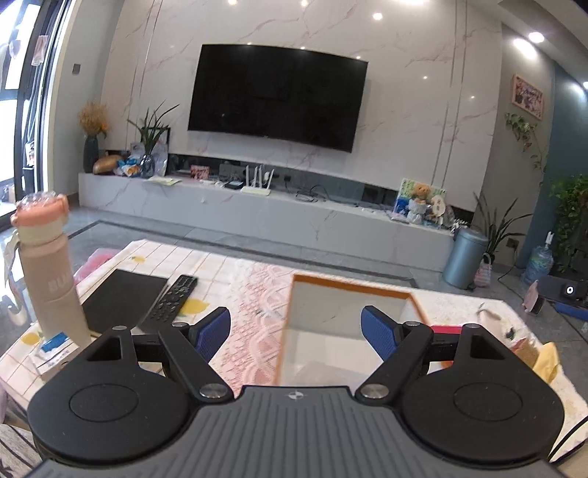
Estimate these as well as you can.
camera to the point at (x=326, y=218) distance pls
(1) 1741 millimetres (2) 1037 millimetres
(1)
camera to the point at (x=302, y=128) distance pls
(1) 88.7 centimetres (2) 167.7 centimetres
(2)
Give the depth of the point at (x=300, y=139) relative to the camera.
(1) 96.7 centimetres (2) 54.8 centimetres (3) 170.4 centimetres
(3)
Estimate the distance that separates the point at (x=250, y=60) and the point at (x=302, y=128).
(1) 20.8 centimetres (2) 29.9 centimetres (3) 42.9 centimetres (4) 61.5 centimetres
(4)
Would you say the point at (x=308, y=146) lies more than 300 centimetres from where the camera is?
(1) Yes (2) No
(2)
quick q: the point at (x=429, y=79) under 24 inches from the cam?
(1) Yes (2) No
(2)
